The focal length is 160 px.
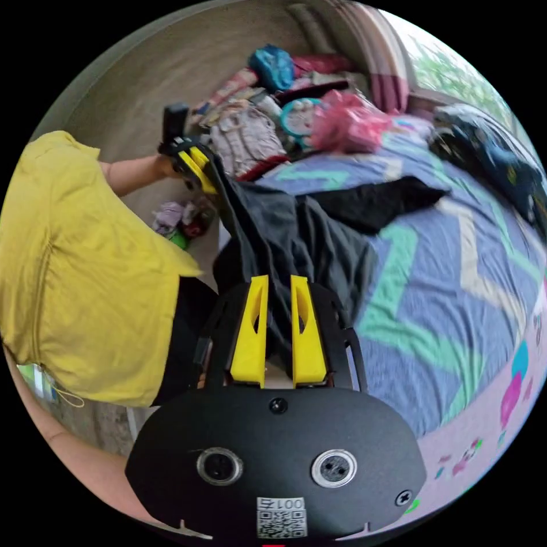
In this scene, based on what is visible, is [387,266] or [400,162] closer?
[387,266]

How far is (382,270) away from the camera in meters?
0.28

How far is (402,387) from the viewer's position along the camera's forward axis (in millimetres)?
167

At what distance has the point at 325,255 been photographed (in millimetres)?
285

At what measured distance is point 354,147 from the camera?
51.0cm

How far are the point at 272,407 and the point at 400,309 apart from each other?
290mm

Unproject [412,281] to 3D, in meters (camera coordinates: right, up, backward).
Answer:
(0.264, -0.013, -0.239)

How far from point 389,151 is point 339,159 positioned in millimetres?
236

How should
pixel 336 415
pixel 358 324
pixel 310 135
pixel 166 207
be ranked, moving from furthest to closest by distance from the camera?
pixel 166 207
pixel 310 135
pixel 358 324
pixel 336 415

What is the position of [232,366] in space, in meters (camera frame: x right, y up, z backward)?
(-0.018, -0.039, -0.061)

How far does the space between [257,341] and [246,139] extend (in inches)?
40.32

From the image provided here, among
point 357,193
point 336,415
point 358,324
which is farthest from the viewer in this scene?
point 357,193

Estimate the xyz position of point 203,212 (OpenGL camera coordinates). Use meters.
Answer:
(-1.066, 0.926, -2.259)

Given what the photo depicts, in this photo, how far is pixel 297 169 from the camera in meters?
0.59

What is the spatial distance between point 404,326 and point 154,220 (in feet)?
8.98

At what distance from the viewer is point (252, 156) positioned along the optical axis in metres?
0.75

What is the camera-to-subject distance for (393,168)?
0.39 metres

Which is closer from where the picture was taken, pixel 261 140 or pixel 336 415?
pixel 336 415

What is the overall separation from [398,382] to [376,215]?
1.124ft

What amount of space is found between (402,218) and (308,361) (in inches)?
16.60

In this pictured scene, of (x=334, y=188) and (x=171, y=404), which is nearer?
(x=171, y=404)

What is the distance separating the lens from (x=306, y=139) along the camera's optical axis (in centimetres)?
69.8

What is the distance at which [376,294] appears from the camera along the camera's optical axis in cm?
26.0
